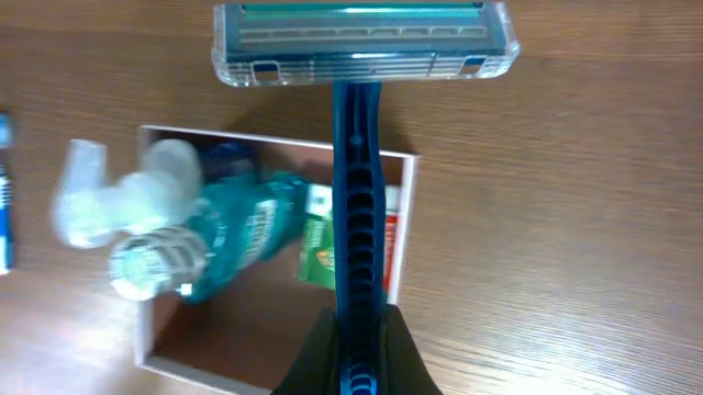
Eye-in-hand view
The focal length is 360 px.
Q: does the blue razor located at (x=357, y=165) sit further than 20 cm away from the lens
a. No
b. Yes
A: a. No
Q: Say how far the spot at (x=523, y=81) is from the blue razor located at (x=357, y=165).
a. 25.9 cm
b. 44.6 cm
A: a. 25.9 cm
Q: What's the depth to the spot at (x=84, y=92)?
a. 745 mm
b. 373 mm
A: b. 373 mm
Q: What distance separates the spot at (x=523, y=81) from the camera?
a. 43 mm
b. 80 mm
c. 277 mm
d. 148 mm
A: c. 277 mm
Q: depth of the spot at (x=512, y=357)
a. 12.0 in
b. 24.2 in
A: a. 12.0 in
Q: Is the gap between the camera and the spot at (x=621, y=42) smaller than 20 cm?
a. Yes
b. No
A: b. No
